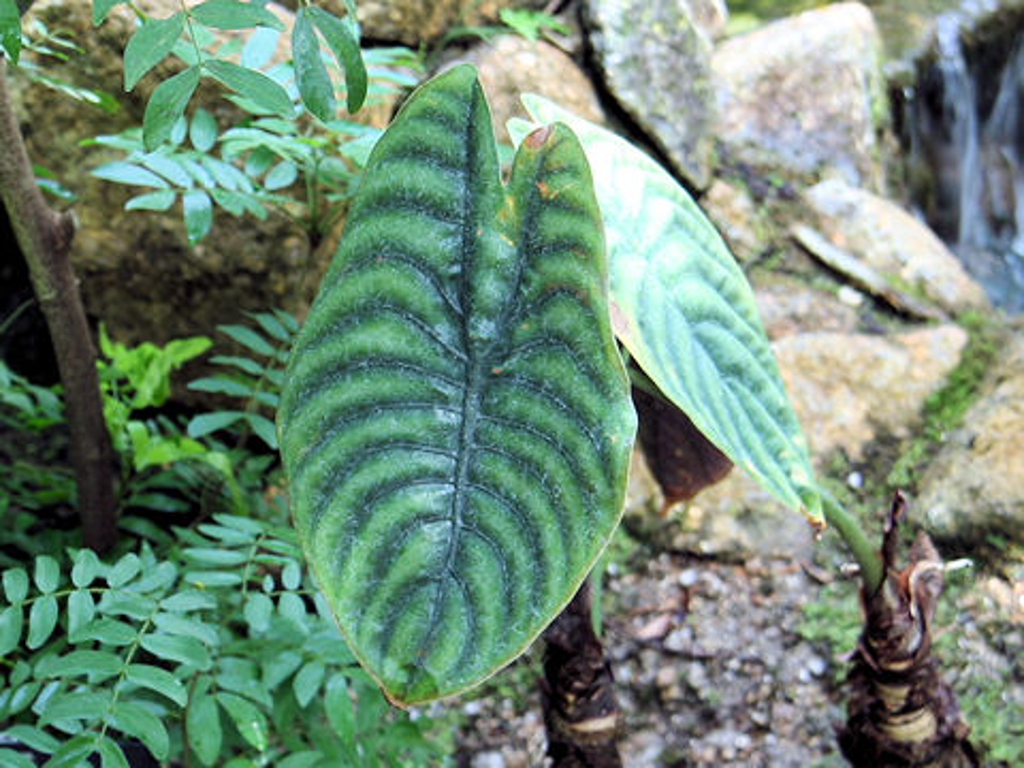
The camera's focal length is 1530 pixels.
The span of the large heart-shaped leaf located at (457,400) along its longest direction is 290 mm.
The physical width of the large heart-shaped leaf located at (457,400) comes out to 161 mm.
